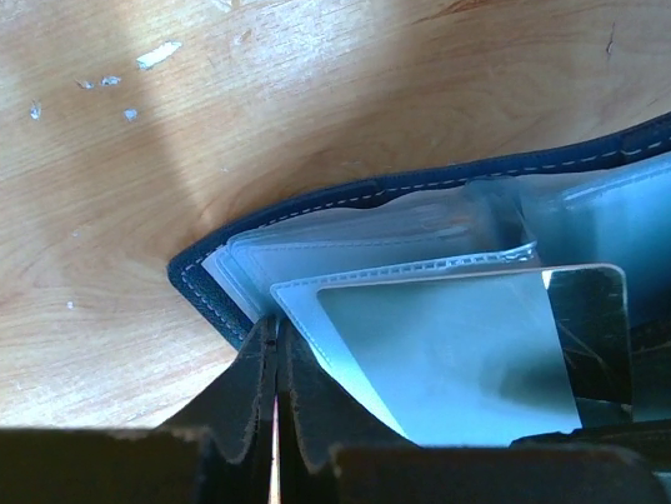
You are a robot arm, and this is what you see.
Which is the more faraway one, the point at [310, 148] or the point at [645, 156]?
The point at [310, 148]

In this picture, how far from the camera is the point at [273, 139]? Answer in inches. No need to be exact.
5in

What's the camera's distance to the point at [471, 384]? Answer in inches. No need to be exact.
5in

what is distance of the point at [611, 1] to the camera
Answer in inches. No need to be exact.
5in

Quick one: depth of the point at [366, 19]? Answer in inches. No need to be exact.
5in

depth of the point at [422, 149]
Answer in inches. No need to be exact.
5in

